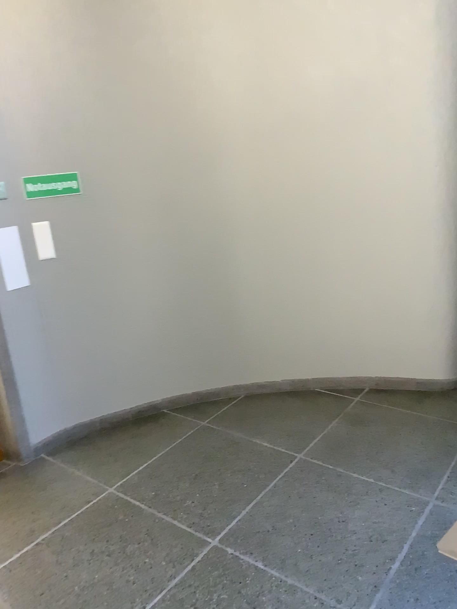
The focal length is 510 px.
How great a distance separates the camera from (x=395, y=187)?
118 inches

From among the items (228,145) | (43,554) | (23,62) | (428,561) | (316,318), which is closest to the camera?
(428,561)

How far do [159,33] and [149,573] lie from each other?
105 inches

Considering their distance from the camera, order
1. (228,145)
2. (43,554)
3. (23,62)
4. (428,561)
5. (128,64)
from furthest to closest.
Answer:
(228,145) > (128,64) > (23,62) > (43,554) > (428,561)

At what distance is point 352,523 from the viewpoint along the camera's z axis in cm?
216

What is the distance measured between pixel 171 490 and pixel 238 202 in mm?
1687

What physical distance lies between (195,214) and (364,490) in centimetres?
179

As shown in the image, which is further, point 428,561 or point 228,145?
point 228,145

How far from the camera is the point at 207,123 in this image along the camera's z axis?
2967mm

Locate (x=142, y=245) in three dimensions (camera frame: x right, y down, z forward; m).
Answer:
(-0.51, -0.32, 3.06)

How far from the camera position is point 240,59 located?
2889mm

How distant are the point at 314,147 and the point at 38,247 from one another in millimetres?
1691

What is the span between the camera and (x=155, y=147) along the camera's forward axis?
116 inches

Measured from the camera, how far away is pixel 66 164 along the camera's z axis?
2.80 m

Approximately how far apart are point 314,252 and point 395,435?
1183 mm

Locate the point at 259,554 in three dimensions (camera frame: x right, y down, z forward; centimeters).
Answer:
(13, 104, 205)

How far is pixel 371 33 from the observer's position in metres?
2.81

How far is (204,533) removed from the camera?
86.3 inches

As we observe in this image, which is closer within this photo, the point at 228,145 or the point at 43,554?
the point at 43,554

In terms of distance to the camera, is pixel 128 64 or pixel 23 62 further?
pixel 128 64

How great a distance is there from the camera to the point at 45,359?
2930 millimetres

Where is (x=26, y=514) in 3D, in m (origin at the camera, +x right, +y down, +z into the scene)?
(-0.96, 1.03, 2.42)

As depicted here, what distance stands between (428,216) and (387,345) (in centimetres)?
85
